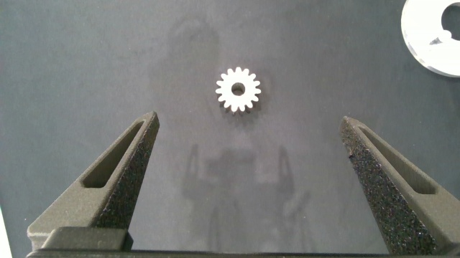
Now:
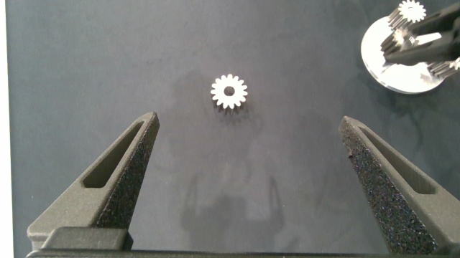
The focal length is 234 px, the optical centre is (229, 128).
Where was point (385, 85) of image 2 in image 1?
[426, 66]
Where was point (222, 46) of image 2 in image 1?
[226, 25]
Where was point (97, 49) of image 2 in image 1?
[72, 37]
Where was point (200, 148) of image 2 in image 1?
[207, 156]
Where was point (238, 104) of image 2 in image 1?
[250, 106]
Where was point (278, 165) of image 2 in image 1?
[297, 171]
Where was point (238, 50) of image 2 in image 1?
[246, 30]
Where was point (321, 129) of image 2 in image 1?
hidden
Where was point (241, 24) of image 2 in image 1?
out of view
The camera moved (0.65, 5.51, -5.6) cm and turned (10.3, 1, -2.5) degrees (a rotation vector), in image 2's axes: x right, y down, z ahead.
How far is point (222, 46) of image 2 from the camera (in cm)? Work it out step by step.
Match in image 1: (226, 25)
Lens distortion: small
Corrected for the turn = (226, 25) rotated by (-10.3, -1, 2.5) degrees = (226, 72)
Shift in y = 72 - 46 = 26 px
Pixels from centre = 72 - 128 = -56 px
Depth = (focal length · move down - pixels from centre · move ahead) / shift = (234 · 5.51 - (-56) · (-5.6)) / 26 = (1289.34 - 313.6) / 26 = 975.74 / 26 = 37.5 cm
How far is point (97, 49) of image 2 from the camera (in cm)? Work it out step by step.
Match in image 1: (72, 37)
Lens distortion: small
Corrected for the turn = (72, 37) rotated by (-10.3, -1, 2.5) degrees = (78, 76)
Shift in y = 76 - 49 = 27 px
Pixels from centre = 76 - 128 = -52 px
Depth = (focal length · move down - pixels from centre · move ahead) / shift = (234 · 5.51 - (-52) · (-5.6)) / 27 = (1289.34 - 291.2) / 27 = 998.14 / 27 = 37.0 cm
